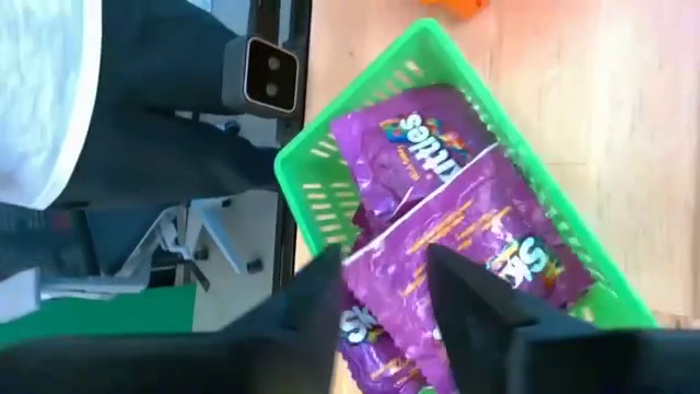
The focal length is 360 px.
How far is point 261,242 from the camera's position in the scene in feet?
4.71

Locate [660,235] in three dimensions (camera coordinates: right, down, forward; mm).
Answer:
(130, 16, 151)

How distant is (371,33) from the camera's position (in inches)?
9.19

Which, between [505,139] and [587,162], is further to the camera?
[587,162]

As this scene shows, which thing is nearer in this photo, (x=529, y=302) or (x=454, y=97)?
(x=529, y=302)

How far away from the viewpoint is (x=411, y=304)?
14.3 centimetres

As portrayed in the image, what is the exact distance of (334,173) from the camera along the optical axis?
8.56 inches

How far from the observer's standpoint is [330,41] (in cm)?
25.2

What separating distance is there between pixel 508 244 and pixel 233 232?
1.52 meters

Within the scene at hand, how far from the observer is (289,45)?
262 mm

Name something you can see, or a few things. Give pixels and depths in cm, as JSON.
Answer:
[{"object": "green bucket", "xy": [327, 153], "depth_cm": 20.5}]

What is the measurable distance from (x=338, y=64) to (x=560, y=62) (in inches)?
5.44

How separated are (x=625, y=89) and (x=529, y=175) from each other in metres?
0.07

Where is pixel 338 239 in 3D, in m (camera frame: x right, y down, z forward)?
(-0.011, 0.023, 0.203)

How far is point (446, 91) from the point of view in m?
0.18

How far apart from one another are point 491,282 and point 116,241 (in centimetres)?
131.5

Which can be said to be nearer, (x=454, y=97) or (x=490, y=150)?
(x=490, y=150)

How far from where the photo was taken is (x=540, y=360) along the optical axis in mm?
53
